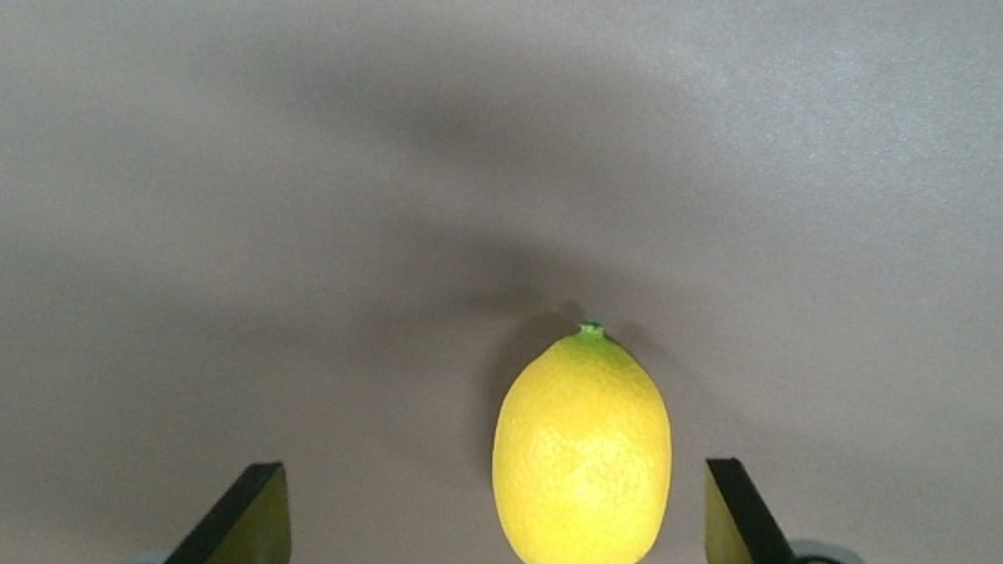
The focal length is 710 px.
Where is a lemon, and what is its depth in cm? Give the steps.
Position in the image: (582, 429)
Edges: (493, 453), (670, 453)
Size in pixels = 670 - 493 = 177 px
True size ≈ 5.6 cm
Depth = focal length * true size / size in pixels = 710 * 5.6 / 177 = 22.5 cm
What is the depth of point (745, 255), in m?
0.254
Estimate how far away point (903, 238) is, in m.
0.245
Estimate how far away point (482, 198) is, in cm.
26.5
